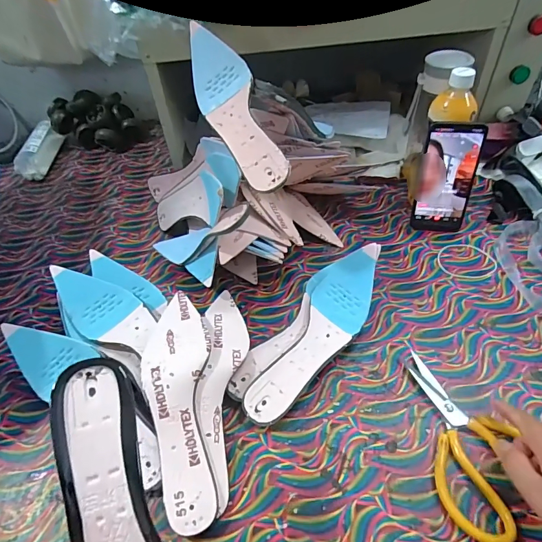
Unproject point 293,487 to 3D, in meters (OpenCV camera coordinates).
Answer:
(0.023, 0.218, 0.390)

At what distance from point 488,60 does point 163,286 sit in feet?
2.203

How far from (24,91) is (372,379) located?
0.980 meters

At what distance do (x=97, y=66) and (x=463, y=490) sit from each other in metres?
1.026

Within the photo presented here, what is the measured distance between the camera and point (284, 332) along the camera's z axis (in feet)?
1.583

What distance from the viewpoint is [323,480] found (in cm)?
39.3

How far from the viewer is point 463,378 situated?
456 millimetres

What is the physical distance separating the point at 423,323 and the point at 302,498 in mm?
266

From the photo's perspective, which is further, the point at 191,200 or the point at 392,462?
the point at 191,200

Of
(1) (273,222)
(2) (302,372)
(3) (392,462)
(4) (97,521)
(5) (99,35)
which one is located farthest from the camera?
(5) (99,35)

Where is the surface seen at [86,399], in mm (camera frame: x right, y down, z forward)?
(-128, 90, 270)

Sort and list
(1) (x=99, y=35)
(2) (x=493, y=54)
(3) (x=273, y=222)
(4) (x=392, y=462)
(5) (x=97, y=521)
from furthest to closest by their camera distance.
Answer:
(1) (x=99, y=35)
(2) (x=493, y=54)
(3) (x=273, y=222)
(4) (x=392, y=462)
(5) (x=97, y=521)

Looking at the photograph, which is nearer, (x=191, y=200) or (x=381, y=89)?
(x=191, y=200)

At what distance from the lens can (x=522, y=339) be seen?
0.488 m

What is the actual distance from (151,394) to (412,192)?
0.479 m

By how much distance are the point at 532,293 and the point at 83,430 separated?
1.841ft

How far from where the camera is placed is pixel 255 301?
0.558 m

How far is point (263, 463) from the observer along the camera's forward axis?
1.340 ft

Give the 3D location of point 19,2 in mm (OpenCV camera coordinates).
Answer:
(-461, -492, 708)

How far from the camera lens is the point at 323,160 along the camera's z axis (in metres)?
0.545

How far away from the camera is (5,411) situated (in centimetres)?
46.5

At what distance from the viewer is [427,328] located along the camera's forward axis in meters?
0.507
